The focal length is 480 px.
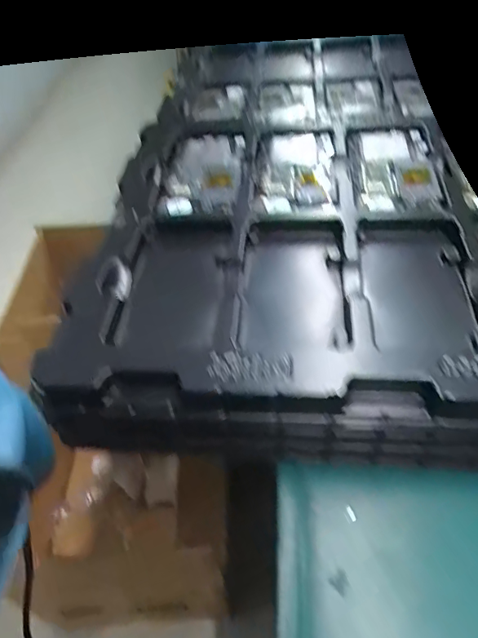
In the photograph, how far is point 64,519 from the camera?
2.709 feet

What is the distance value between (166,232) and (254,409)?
6.27 inches

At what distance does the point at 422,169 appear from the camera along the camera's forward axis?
1.258 feet

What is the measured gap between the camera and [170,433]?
0.294m

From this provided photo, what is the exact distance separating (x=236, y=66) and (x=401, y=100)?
8.49 inches

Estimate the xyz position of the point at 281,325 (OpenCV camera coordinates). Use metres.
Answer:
(0.033, 0.005, 0.364)

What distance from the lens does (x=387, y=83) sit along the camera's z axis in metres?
0.526

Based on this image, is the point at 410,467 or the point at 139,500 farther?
the point at 139,500

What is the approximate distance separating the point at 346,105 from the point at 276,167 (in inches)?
6.34

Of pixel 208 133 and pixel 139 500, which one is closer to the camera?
pixel 208 133

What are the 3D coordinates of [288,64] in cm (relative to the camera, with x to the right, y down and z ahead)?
(6.4, -32.7, 61.3)

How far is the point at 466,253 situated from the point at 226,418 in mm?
192

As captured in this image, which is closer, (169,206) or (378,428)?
(378,428)

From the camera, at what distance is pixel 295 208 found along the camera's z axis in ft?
1.221

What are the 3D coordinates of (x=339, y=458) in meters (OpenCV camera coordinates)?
(0.062, 0.086, 0.294)

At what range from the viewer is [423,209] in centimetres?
35.2

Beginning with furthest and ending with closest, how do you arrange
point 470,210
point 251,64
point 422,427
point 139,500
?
point 139,500
point 251,64
point 470,210
point 422,427

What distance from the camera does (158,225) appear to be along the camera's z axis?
1.169 ft

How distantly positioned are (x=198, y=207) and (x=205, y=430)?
0.574 ft

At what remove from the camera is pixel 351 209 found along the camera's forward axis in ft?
1.169

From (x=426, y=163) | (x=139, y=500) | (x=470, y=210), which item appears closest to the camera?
(x=470, y=210)

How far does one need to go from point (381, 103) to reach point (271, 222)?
251 mm

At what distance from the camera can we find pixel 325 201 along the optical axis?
0.374 meters
